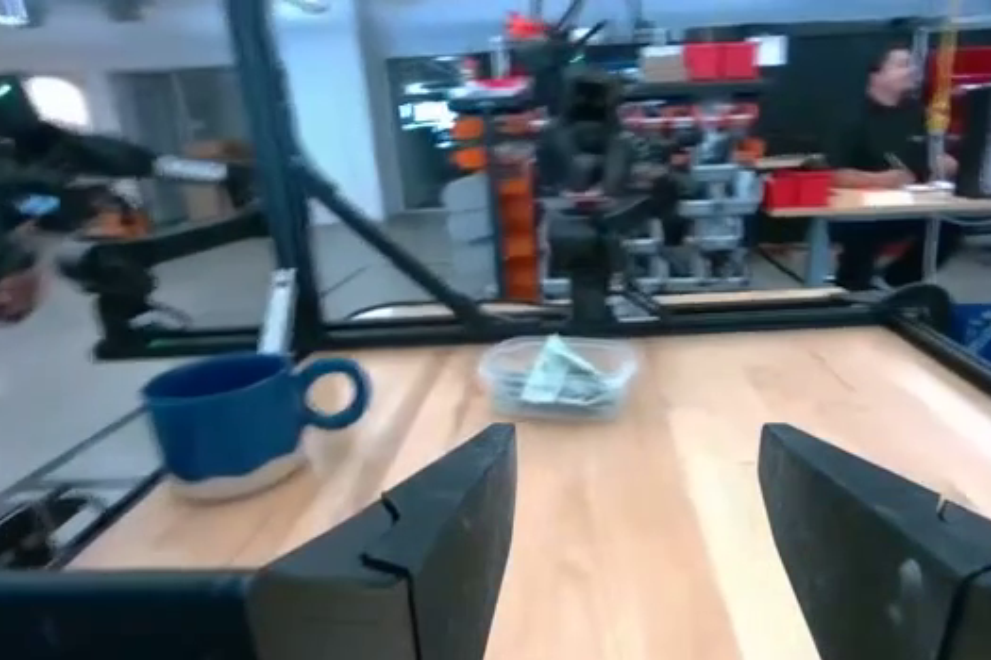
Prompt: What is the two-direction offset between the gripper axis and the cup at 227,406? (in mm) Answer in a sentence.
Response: Move 262 millimeters left and 140 millimeters down.

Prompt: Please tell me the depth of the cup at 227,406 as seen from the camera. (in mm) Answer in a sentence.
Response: I'd estimate 437 millimeters.

